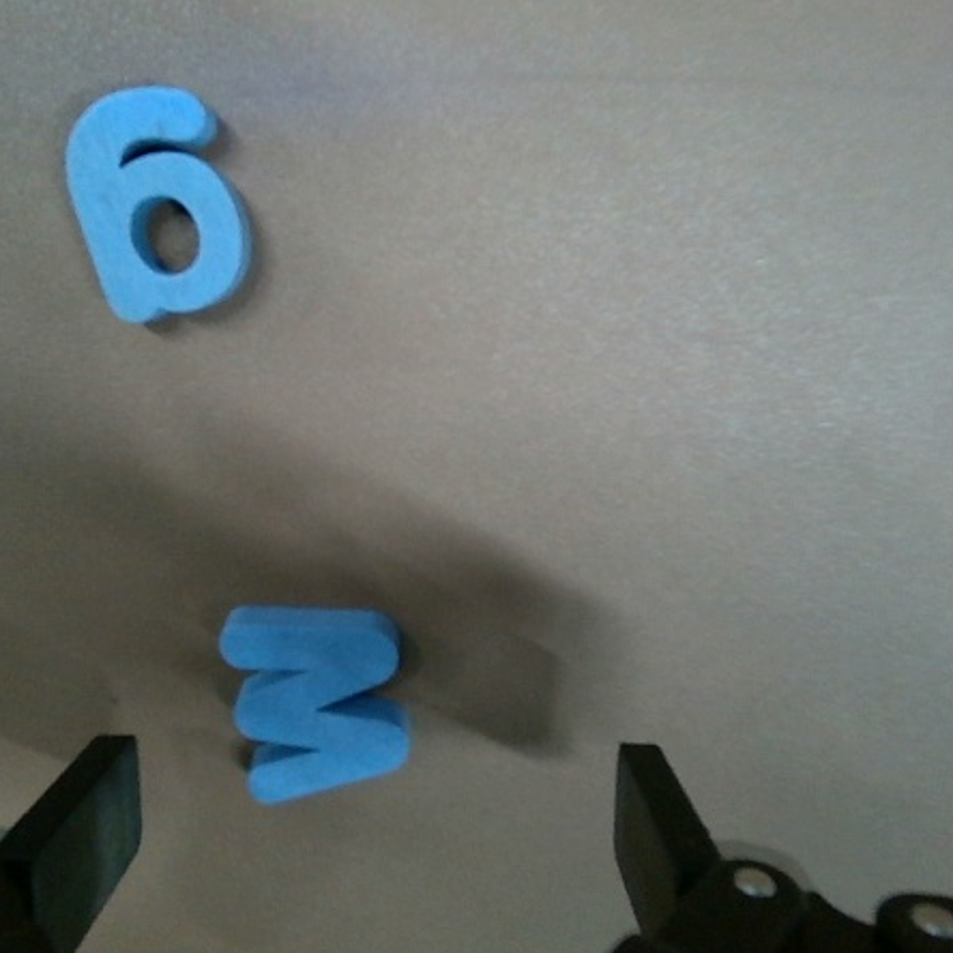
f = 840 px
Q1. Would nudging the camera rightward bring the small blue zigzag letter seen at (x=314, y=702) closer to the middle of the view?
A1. no

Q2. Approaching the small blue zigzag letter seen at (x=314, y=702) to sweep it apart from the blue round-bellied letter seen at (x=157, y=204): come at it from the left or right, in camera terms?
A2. left

